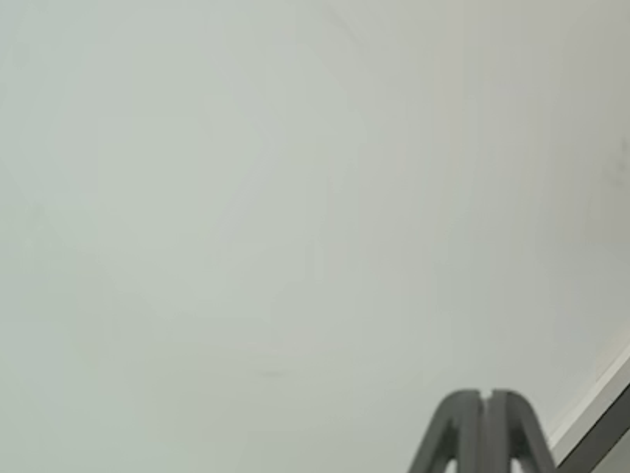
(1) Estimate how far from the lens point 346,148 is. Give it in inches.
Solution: 27.0 in
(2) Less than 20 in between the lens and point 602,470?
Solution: no
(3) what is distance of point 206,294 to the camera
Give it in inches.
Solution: 29.2 in
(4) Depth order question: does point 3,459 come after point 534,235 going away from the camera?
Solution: yes
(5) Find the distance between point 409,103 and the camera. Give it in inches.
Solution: 26.3 in
